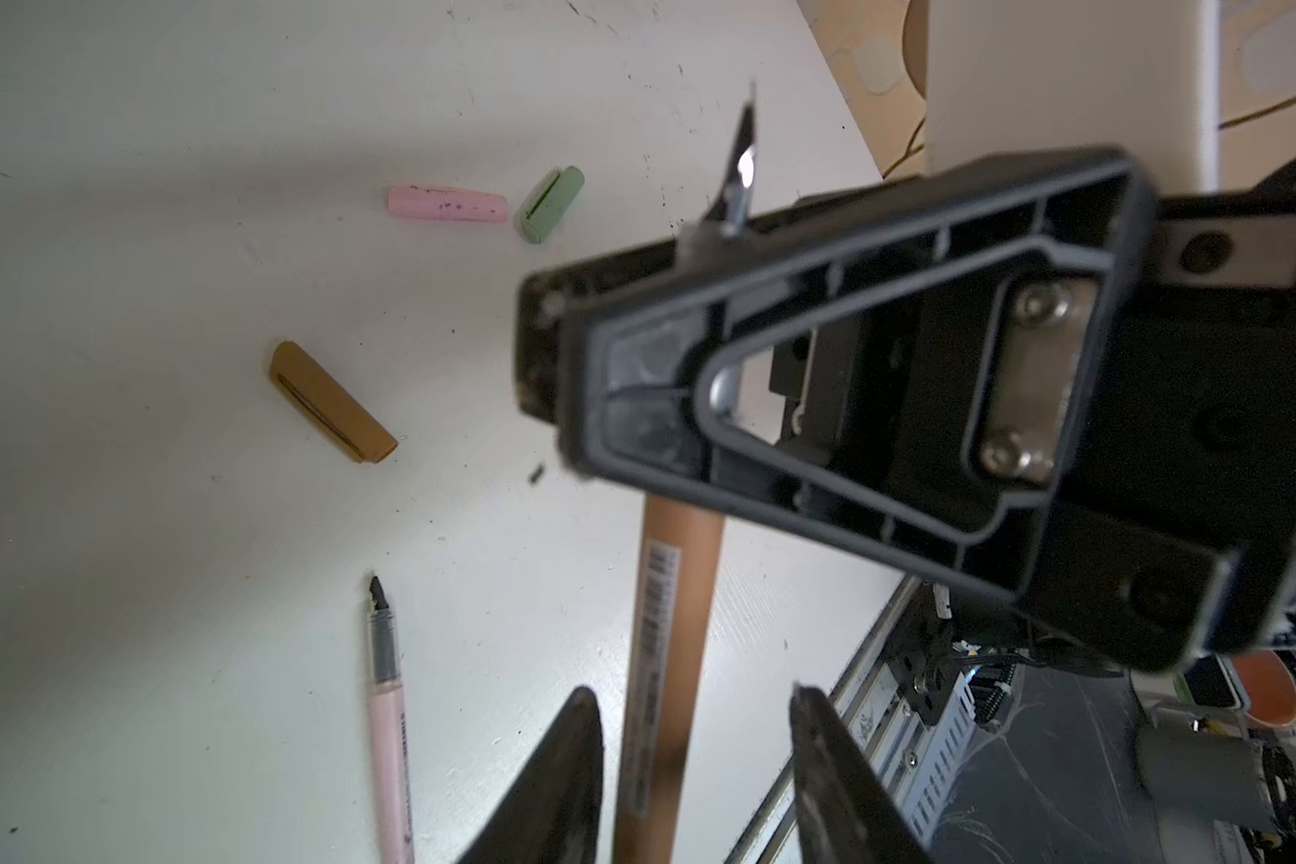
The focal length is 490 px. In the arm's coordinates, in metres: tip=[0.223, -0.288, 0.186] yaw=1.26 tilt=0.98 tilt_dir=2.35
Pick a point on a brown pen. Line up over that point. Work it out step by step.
Brown pen: at (672, 607)
Where the gripper would land: (484, 674)
Error right in the picture: about -0.019 m, after correcting for the viewing angle (in raw pixels, the point is right of the landing spot)
Error up in the picture: about 0.018 m
Picture right, in the arm's axes = (cos(yaw), sin(yaw)) = (cos(1.26), sin(1.26)) = (0.306, 0.952)
Picture up, in the arm's axes = (-sin(yaw), cos(yaw)) = (-0.952, 0.306)
Move = error right * picture right + error up * picture up = -0.019 * (0.306, 0.952) + 0.018 * (-0.952, 0.306) = (-0.023, -0.013) m
New position = tip + move = (0.223, -0.288) + (-0.023, -0.013) = (0.200, -0.301) m
Distance to move = sqrt((-0.023)^2 + (-0.013)^2) = 0.026 m
Lined up before moving (within 0.02 m)? 0.026 >= 0.02, so no
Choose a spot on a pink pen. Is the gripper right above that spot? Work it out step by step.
Pink pen: at (389, 714)
Where the gripper would land: (484, 674)
Error right in the picture: about -0.036 m
Error up in the picture: about -0.013 m
Picture right, in the arm's axes = (cos(yaw), sin(yaw)) = (cos(1.26), sin(1.26)) = (0.306, 0.952)
Picture up, in the arm's axes = (-sin(yaw), cos(yaw)) = (-0.952, 0.306)
Move = error right * picture right + error up * picture up = -0.036 * (0.306, 0.952) + (-0.013) * (-0.952, 0.306) = (0.001, -0.038) m
New position = tip + move = (0.223, -0.288) + (0.001, -0.038) = (0.224, -0.326) m
Distance to move = sqrt(0.001^2 + (-0.038)^2) = 0.038 m
Lined up (within 0.02 m)? 0.038 >= 0.02, so no
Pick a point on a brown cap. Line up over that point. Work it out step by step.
Brown cap: at (331, 401)
Where the gripper would land: (484, 674)
Error right in the picture: about -0.080 m
Error up in the picture: about 0.105 m
Picture right, in the arm's axes = (cos(yaw), sin(yaw)) = (cos(1.26), sin(1.26)) = (0.306, 0.952)
Picture up, in the arm's axes = (-sin(yaw), cos(yaw)) = (-0.952, 0.306)
Move = error right * picture right + error up * picture up = -0.080 * (0.306, 0.952) + 0.105 * (-0.952, 0.306) = (-0.124, -0.044) m
New position = tip + move = (0.223, -0.288) + (-0.124, -0.044) = (0.099, -0.332) m
Distance to move = sqrt((-0.124)^2 + (-0.044)^2) = 0.132 m
Lined up before moving (within 0.02 m)? 0.132 >= 0.02, so no
